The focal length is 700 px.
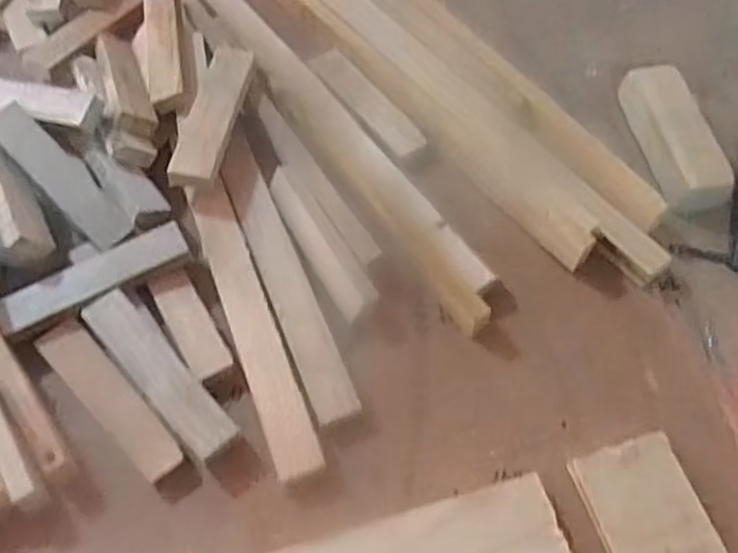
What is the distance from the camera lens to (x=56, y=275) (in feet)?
1.899

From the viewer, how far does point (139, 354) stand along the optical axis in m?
0.548

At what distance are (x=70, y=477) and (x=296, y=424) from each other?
6.82 inches

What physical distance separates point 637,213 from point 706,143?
108 millimetres

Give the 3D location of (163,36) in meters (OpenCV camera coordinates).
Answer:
(-0.204, -0.239, 0.695)

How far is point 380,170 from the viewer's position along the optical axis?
640mm

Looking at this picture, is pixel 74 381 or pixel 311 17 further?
pixel 311 17

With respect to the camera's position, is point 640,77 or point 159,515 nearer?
point 159,515

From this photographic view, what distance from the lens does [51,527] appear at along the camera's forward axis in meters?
0.512

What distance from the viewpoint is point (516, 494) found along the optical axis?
51.3cm

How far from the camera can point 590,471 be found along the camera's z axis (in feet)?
1.744

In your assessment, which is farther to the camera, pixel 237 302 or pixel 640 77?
pixel 640 77

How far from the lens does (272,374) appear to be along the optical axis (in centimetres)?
55.6

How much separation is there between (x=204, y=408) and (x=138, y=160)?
246 millimetres

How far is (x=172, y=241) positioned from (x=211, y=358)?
0.110 metres

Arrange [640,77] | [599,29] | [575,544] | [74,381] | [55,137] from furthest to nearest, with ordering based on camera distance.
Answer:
[599,29]
[640,77]
[55,137]
[74,381]
[575,544]

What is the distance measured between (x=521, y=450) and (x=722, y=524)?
0.156 m

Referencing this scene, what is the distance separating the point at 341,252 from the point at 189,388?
0.170 m

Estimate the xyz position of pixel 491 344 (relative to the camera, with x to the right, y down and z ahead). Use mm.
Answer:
(105, 58, 597)

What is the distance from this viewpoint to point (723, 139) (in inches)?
28.26

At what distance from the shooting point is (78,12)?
74.3 cm

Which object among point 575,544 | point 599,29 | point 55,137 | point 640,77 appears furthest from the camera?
point 599,29

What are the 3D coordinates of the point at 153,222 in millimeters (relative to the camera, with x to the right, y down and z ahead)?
(-188, -47, 610)
